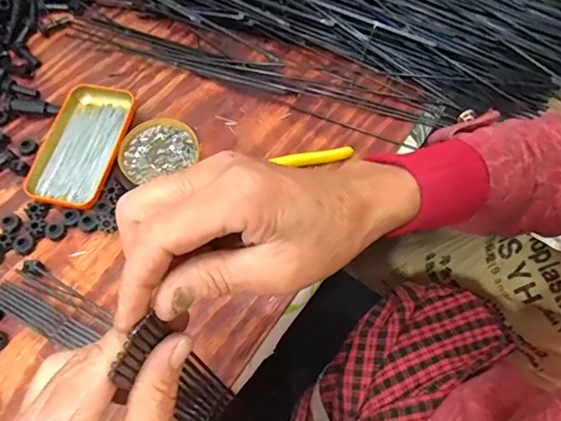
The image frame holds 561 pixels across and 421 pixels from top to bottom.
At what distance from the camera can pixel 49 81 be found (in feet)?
1.92

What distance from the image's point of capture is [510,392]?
0.52 m

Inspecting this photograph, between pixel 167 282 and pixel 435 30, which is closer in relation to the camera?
pixel 167 282

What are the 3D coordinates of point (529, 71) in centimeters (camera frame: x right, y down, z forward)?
(28.1, -15.6, 53.9)

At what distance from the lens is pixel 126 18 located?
2.042ft

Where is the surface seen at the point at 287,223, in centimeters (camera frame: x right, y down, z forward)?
(0.3, 0.6, 22.1)

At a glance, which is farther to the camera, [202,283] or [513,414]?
[513,414]

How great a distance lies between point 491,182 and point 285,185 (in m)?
0.14

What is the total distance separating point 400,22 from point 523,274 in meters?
0.43

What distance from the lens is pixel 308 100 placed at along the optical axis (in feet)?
1.82

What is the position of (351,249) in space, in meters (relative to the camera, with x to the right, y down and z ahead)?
(0.035, 0.020, 0.241)

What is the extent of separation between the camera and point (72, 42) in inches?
23.93

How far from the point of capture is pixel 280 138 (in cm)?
53.3

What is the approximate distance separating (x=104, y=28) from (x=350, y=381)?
524 mm

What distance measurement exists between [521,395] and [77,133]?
565 mm

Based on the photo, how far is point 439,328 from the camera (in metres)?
0.56

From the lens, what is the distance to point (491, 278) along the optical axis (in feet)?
2.54

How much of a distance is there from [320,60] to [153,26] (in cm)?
21.8

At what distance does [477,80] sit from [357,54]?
0.14m

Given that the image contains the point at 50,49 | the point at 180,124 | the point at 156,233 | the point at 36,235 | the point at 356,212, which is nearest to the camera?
the point at 156,233

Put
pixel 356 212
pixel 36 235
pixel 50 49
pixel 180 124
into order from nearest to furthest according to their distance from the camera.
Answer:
pixel 356 212
pixel 36 235
pixel 180 124
pixel 50 49

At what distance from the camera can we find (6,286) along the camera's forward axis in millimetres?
432
